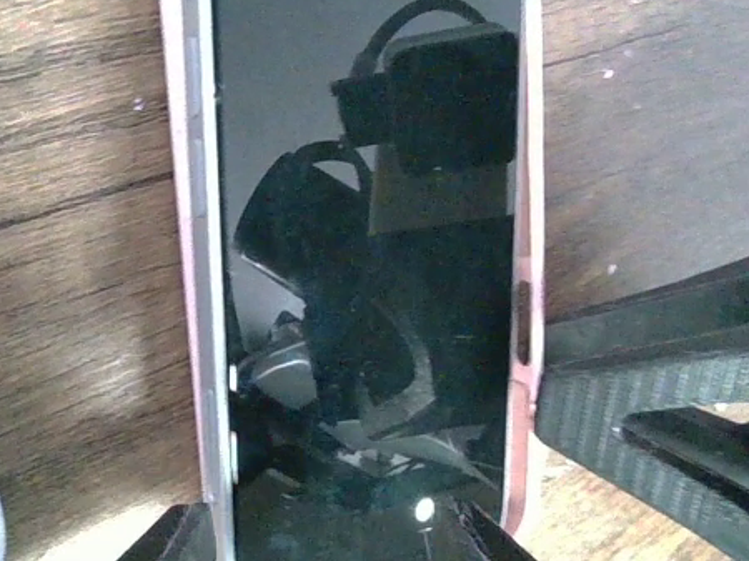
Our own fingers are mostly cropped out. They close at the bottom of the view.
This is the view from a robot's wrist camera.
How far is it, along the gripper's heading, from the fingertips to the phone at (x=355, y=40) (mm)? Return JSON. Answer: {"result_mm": 48}
